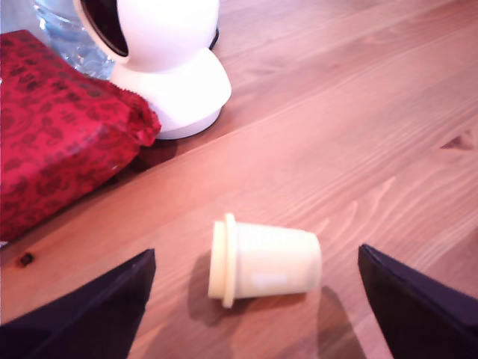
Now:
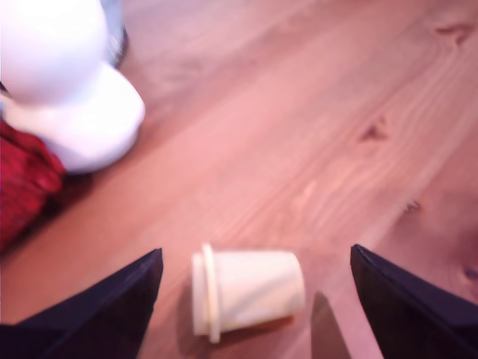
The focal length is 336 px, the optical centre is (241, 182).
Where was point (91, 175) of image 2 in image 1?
[176, 141]
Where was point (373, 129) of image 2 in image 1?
[458, 139]
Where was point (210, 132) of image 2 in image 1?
[289, 121]
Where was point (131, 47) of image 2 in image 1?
[219, 42]
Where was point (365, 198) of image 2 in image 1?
[447, 200]
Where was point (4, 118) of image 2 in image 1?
[112, 78]
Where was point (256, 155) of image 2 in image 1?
[334, 147]
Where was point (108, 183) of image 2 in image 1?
[190, 151]
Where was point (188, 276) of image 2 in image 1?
hidden
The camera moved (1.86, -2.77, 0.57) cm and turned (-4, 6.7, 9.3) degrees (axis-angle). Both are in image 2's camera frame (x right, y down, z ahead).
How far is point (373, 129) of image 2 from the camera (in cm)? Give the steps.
In image 1: (458, 139)
Lens distortion: small
Without the rotation = (458, 139) rotated by (4, -6.7, -9.3) degrees = (398, 89)
Shift in y = 89 - 129 = -40 px
Pixels from centre = 89 - 182 = -93 px
Depth = (focal length * move down - pixels from centre * move ahead) / shift = (336 * (-2.77) - (-93) * 0.57) / (-40) = (-930.72 - (-53.01)) / (-40) = -877.71 / (-40) = 21.9 cm
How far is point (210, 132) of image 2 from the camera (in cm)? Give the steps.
In image 1: (289, 121)
Lens distortion: small
Without the rotation = (289, 121) rotated by (4, -6.7, -9.3) degrees = (238, 93)
Shift in y = 93 - 132 = -39 px
Pixels from centre = 93 - 182 = -89 px
Depth = (focal length * move down - pixels from centre * move ahead) / shift = (336 * (-2.77) - (-89) * 0.57) / (-39) = (-930.72 - (-50.73)) / (-39) = -879.99 / (-39) = 22.6 cm
